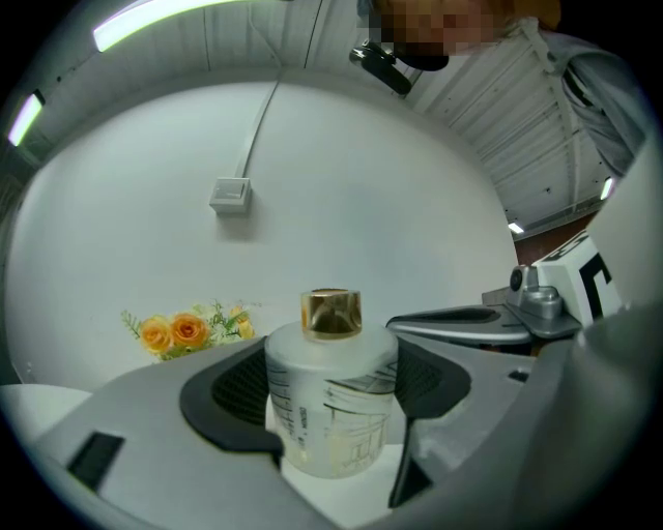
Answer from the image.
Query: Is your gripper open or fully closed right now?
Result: Open, around the bottle
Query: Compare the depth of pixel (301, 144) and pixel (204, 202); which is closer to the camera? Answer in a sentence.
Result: Looking at pixel (301, 144) and pixel (204, 202), the camera sits closer to pixel (204, 202).
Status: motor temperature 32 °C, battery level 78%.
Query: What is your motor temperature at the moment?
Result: My motor temperature is 32 °C.
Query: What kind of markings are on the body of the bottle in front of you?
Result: Thin dark lines and small lettering
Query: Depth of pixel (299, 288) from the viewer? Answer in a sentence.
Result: Judging by eye, pixel (299, 288) is 13.9 inches from the camera.
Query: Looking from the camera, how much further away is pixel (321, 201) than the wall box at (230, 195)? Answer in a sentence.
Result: Pixel (321, 201) is farther from the camera than the wall box at (230, 195) by 4.2 inches.
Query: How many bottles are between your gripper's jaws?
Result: There is one bottle between my gripper's jaws.
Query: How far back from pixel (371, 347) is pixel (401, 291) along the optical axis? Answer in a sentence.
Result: Pixel (401, 291) is farther from the camera than pixel (371, 347) by 13.9 inches.
